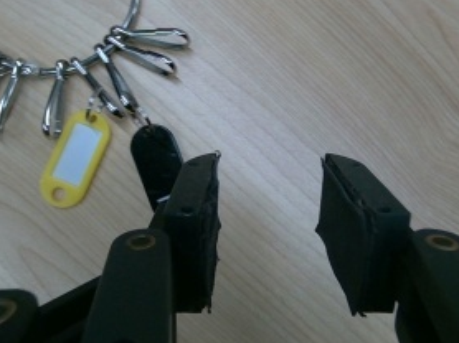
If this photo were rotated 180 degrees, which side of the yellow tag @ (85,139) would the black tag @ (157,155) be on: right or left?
Left
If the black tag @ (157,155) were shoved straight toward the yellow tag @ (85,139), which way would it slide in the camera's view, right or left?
Left
